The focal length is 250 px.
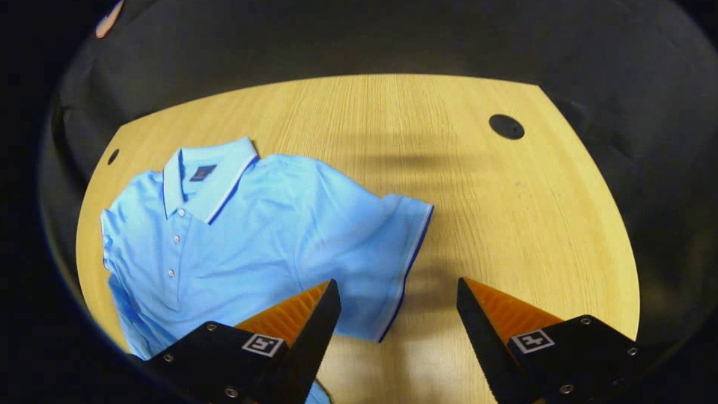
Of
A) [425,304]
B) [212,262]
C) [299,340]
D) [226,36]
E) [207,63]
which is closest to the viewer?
[299,340]

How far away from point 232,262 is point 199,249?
0.050 meters

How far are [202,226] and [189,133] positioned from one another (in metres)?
0.222

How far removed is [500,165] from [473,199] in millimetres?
64

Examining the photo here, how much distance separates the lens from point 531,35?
19.6 centimetres

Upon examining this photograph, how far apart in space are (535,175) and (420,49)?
0.257m

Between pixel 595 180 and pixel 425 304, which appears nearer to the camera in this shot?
pixel 425 304

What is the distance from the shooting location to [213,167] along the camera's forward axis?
0.861 ft

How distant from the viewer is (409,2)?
0.193 m

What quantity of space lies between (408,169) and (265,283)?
0.182m

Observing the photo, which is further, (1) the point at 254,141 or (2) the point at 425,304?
(1) the point at 254,141

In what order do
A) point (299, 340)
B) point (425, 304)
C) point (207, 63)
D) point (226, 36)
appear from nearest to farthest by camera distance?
point (299, 340), point (425, 304), point (226, 36), point (207, 63)

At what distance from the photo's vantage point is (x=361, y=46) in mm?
278

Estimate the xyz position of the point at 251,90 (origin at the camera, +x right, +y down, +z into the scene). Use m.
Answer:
(-0.202, -0.219, 0.359)

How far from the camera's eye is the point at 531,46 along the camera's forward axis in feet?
0.712

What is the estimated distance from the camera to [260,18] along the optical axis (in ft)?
0.708

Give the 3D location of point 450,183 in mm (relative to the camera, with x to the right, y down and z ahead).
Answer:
(89, -20, 222)

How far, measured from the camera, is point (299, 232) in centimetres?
21.0

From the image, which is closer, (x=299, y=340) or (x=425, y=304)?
(x=299, y=340)

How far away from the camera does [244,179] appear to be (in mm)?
237

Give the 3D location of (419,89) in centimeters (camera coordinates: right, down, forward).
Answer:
(8.6, -18.9, 31.0)

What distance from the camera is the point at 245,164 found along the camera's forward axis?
0.814ft

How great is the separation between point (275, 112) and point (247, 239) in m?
0.214
